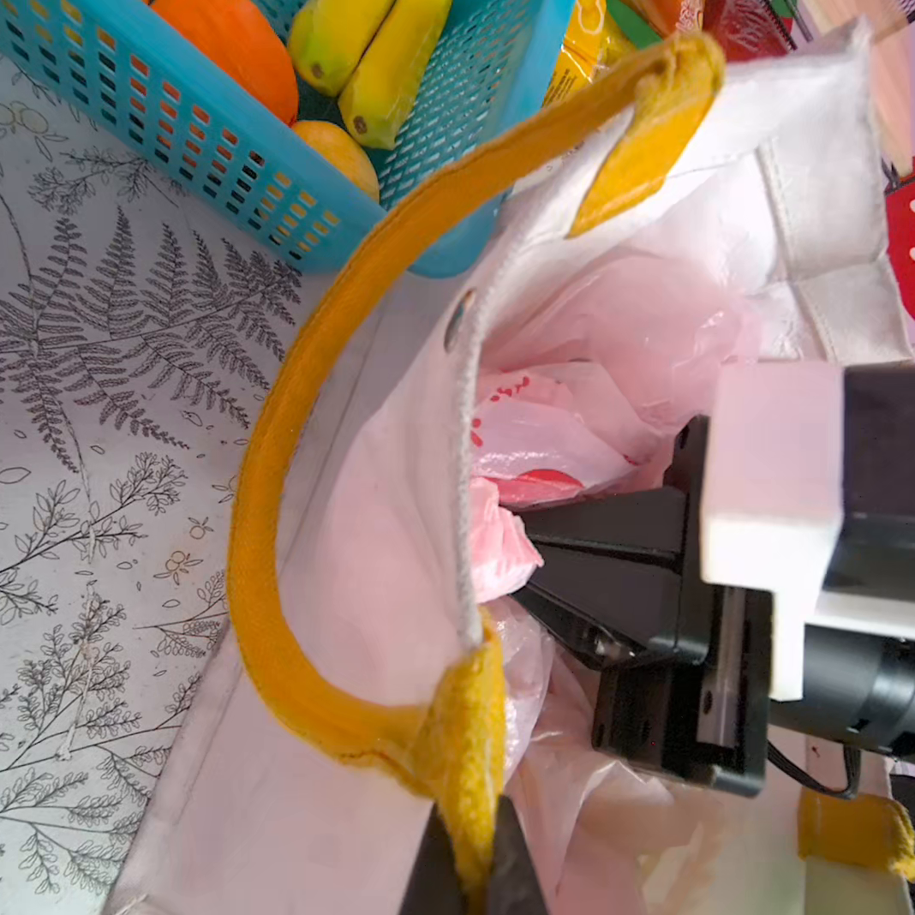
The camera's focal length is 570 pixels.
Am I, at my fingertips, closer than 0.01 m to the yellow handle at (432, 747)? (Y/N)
N.

